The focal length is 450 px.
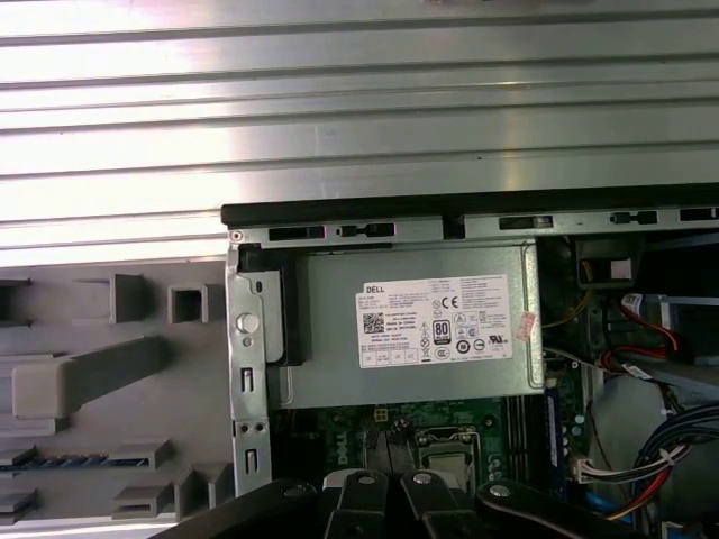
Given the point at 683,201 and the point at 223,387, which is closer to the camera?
the point at 683,201

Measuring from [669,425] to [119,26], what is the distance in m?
0.550

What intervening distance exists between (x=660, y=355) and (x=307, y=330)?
25.2 centimetres

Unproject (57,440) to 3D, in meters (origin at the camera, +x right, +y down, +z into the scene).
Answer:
(-0.250, 0.138, 0.367)

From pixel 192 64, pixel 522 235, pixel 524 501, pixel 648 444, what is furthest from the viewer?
pixel 192 64

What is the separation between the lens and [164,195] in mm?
382

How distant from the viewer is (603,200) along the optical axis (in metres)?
0.216

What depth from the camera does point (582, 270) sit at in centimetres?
22.8

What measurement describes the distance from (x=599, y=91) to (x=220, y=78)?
0.334 meters

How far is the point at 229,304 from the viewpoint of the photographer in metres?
0.209

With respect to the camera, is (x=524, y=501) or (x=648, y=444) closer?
(x=524, y=501)

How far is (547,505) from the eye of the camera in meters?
0.098

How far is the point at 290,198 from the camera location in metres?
0.384

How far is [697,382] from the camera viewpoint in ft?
0.859

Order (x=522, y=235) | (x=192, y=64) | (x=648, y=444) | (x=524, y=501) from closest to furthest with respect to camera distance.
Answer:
1. (x=524, y=501)
2. (x=522, y=235)
3. (x=648, y=444)
4. (x=192, y=64)

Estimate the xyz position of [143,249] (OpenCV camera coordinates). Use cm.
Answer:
(-18.4, -2.2, 38.0)

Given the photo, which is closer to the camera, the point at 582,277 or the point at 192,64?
the point at 582,277

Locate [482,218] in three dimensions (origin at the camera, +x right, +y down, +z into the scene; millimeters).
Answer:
(61, -28, 216)

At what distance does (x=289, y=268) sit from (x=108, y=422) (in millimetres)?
266

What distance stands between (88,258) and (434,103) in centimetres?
32.8

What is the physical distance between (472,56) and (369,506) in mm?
395

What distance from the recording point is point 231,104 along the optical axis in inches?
15.19

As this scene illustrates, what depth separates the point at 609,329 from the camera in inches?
13.83
